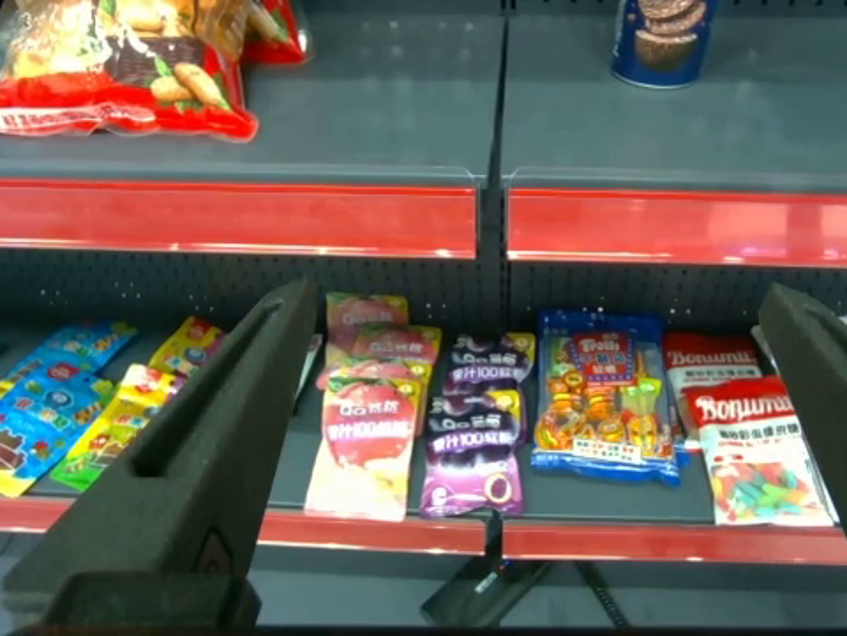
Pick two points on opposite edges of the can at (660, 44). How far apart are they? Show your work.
Physical size ≈ 6.3 cm
Endpoints: (614, 44), (706, 44)
Size in pixels = 706 - 614 = 92 px
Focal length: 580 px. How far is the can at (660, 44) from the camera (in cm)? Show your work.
Depth = focal length * physical size / size in pixels = 580 * 6.3 / 92 = 39.7 cm
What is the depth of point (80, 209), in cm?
34.2
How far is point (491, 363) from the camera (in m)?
0.729
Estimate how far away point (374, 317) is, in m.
0.778
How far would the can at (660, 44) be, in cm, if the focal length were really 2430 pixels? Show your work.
Depth = focal length * physical size / size in pixels = 2430 * 6.3 / 92 = 166.4 cm
